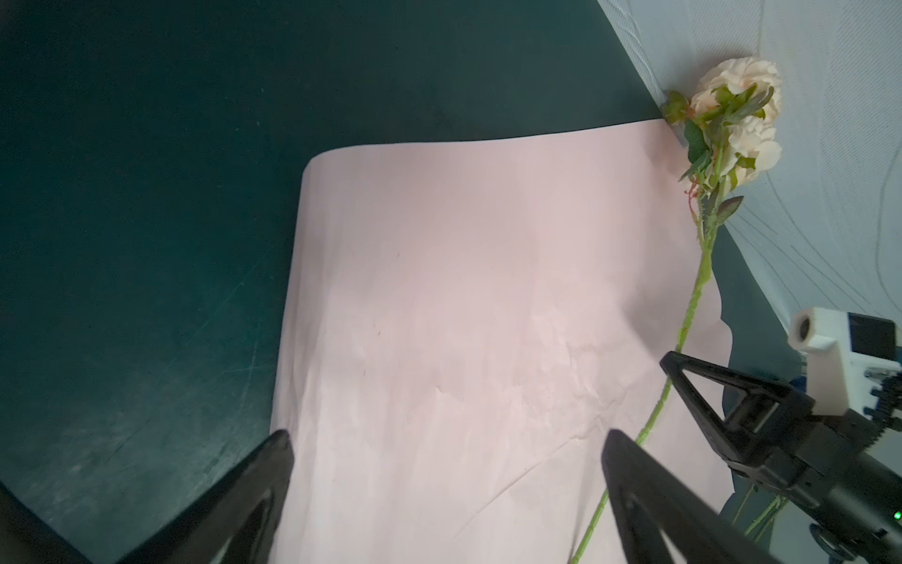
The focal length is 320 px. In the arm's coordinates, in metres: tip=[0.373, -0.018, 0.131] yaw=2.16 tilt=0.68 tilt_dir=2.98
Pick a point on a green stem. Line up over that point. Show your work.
Green stem: at (643, 433)
Going straight down, the gripper lands at: (354, 364)
Offset right in the picture: about 0.311 m
Offset up in the picture: about -0.108 m
Picture right, in the arm's axes = (cos(yaw), sin(yaw)) = (cos(2.16), sin(2.16)) = (-0.556, 0.831)
Picture up, in the arm's axes = (-sin(yaw), cos(yaw)) = (-0.831, -0.556)
Move = offset right * picture right + offset up * picture up = 0.311 * (-0.556, 0.831) + (-0.108) * (-0.831, -0.556) = (-0.083, 0.318) m
Goal = tip + move = (0.373, -0.018) + (-0.083, 0.318) = (0.290, 0.300) m
Distance to move = sqrt((-0.083)^2 + 0.318^2) = 0.329 m
Lined up before moving (within 0.02 m)? 0.329 >= 0.02, so no
